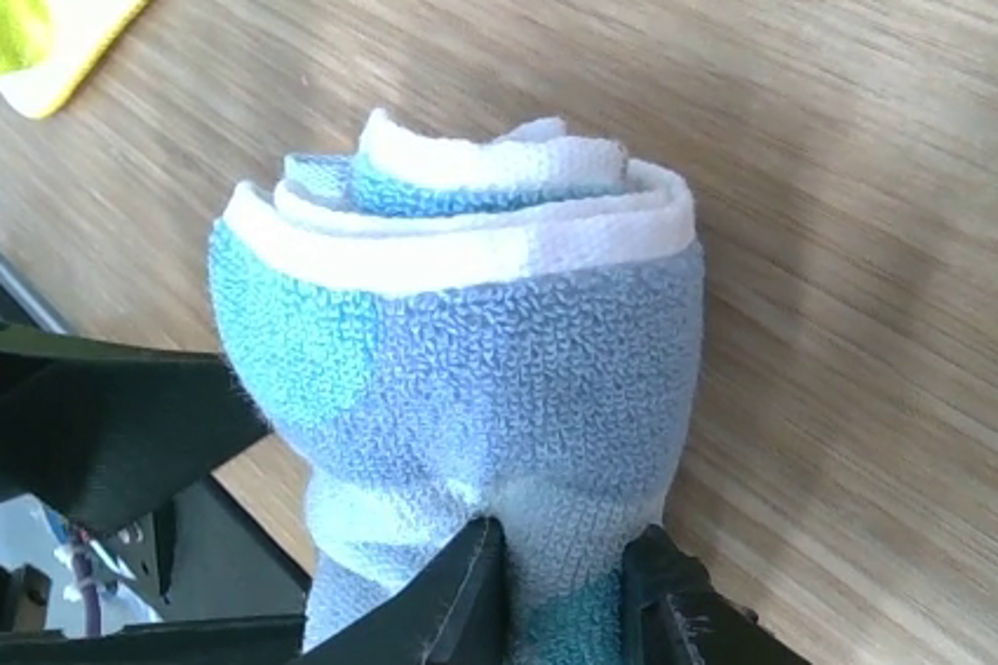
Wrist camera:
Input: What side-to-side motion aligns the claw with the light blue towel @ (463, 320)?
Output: left 0.4 inches
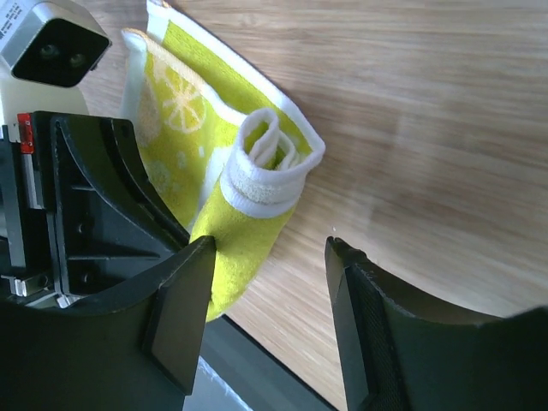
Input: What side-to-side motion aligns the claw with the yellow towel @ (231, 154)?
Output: left 0.6 inches
